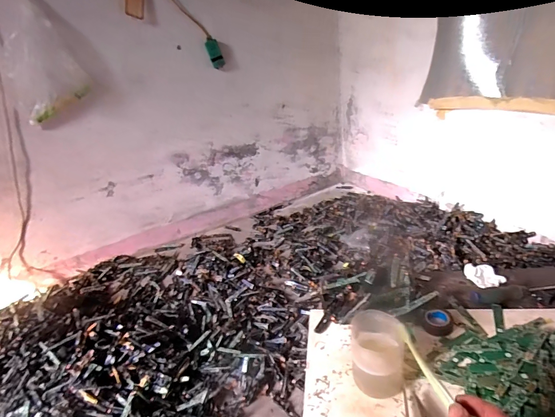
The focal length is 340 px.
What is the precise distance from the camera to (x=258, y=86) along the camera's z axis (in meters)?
1.643

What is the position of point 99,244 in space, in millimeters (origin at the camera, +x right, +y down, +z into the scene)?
(-828, 167, 1606)

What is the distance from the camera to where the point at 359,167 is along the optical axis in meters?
1.928

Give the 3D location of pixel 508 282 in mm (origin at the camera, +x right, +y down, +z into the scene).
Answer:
(447, 144, 668)

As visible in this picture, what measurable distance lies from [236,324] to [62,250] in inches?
35.40

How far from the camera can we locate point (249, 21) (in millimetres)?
1487

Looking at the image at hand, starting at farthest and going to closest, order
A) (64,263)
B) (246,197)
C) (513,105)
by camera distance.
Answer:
(246,197), (64,263), (513,105)

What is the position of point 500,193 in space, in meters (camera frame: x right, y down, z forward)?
(0.859, -0.058, 1.328)

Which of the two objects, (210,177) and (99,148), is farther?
(210,177)

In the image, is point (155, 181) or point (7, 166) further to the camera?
point (155, 181)

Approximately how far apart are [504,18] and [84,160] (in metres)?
1.587

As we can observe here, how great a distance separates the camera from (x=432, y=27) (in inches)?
51.26

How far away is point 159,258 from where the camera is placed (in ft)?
5.319

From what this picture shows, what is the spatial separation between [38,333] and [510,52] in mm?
1749

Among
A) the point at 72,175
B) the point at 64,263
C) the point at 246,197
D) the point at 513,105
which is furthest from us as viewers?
the point at 246,197

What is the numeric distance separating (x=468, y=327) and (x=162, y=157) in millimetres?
1341

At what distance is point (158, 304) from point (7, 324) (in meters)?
0.471

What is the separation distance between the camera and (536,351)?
0.506 metres

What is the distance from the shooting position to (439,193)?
1.545 meters

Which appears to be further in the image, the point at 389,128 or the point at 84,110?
the point at 389,128

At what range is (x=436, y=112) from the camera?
1.428 m

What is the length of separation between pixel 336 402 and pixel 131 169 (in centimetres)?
132.9

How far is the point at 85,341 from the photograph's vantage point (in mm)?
1068
